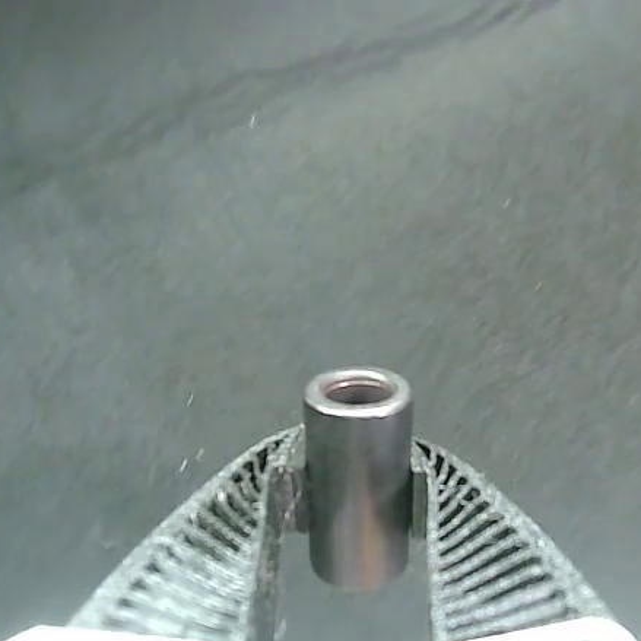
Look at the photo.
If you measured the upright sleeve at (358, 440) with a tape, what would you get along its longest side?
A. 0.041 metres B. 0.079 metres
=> A
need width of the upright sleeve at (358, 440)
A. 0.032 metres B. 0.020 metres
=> B
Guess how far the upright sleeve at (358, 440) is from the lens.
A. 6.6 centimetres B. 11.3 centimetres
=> B
